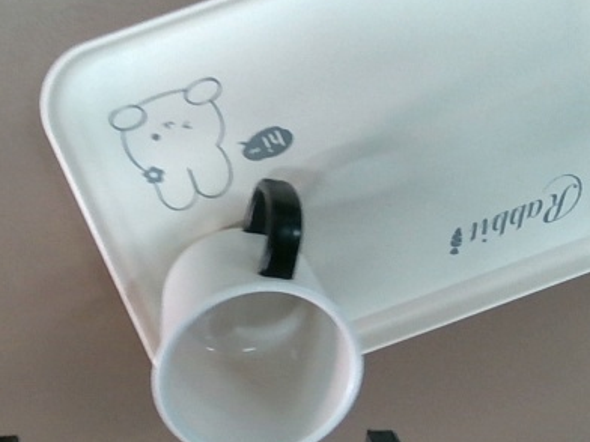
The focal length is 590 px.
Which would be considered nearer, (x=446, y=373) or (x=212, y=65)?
(x=212, y=65)

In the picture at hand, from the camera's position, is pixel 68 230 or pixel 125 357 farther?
pixel 125 357

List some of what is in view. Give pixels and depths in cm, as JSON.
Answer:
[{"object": "tray", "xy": [468, 84], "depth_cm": 32.5}, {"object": "cup", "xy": [259, 370], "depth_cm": 34.4}]

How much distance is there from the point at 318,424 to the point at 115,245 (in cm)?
14.1

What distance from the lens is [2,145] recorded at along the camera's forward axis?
0.283 meters

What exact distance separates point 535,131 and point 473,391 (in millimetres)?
174

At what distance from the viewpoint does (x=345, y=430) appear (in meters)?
0.390

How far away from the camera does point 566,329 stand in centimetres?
39.9

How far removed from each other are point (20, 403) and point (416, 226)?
258 millimetres

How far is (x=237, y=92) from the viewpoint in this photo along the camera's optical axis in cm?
30.0

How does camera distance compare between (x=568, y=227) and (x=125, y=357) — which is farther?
(x=568, y=227)

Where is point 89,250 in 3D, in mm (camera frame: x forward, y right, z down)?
(311, -113, 16)

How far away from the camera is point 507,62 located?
325 millimetres

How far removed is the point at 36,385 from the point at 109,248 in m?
0.101

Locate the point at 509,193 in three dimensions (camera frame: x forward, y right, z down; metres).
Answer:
(0.354, 0.124, -0.016)

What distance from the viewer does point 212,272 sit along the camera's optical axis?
0.272 meters

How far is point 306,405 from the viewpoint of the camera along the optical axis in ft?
0.996

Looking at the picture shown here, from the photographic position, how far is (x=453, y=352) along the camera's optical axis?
15.19 inches
